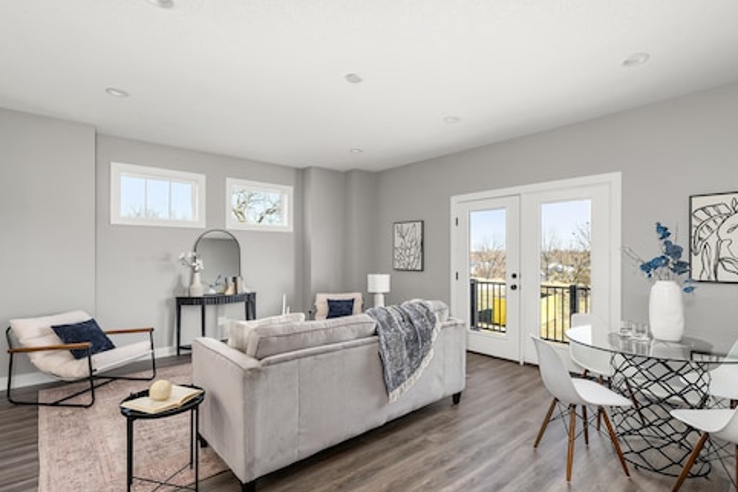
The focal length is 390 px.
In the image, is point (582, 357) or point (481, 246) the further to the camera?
point (481, 246)

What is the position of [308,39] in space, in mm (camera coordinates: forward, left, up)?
(2599, 388, 1354)

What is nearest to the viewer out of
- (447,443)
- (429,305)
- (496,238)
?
(447,443)

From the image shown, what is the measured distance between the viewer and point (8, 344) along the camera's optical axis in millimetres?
3846

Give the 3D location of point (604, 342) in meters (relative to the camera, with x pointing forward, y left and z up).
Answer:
(2.35, -1.48, -0.61)

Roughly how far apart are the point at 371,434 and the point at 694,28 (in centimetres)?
340

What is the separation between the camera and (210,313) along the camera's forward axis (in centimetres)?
537

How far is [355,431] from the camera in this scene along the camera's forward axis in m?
2.52

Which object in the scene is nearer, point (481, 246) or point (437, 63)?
point (437, 63)

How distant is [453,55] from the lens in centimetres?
278

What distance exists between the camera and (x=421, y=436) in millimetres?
2751

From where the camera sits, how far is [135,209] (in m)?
4.89

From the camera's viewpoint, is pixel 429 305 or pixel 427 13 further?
pixel 429 305

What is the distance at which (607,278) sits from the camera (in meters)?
3.80

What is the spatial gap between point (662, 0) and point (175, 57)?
3105 mm

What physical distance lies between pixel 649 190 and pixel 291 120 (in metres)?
3.59

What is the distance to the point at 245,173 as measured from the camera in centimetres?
576

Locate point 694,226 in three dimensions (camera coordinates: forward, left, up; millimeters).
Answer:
(3223, -2817, 169)

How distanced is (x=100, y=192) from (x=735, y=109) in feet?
20.7

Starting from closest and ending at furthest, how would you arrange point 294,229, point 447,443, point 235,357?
1. point 235,357
2. point 447,443
3. point 294,229

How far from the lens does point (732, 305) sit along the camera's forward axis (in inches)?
119

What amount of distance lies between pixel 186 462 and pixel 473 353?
370 cm

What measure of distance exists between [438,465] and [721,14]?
315cm
